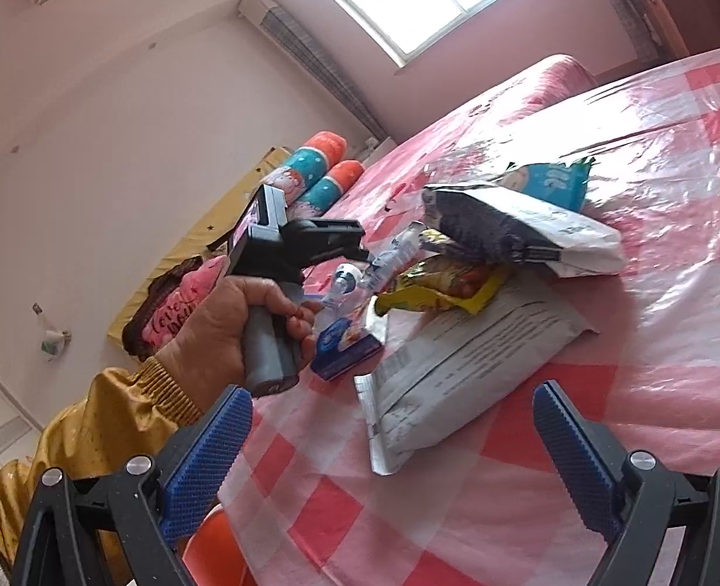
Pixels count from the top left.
Distance, the point at (164, 462) to the flat grey mailer bag at pixel (468, 363)?
[1] 15 centimeters [2] 7 centimeters [3] 3 centimeters
=> [1]
Depth estimate for the point at (286, 23), please.
[1] 455 centimeters [2] 134 centimeters [3] 247 centimeters [4] 837 centimeters
=> [3]
Which object lies further away from the lens, the point at (303, 563) or the point at (164, 462)?
[1] the point at (303, 563) [2] the point at (164, 462)
=> [1]
need distance the point at (640, 119) to the point at (286, 23)
[1] 328 centimeters [2] 622 centimeters
=> [1]
How far apart, point to point, are the point at (225, 289) and the point at (217, 63)?
[1] 224 centimeters [2] 318 centimeters
=> [2]
Find the distance between the flat grey mailer bag at pixel (468, 363) and the camera.
[1] 18 centimeters [2] 10 centimeters [3] 31 centimeters
=> [1]
Find the depth of the point at (251, 346).
[1] 9 centimeters [2] 15 centimeters [3] 6 centimeters [4] 25 centimeters
=> [4]
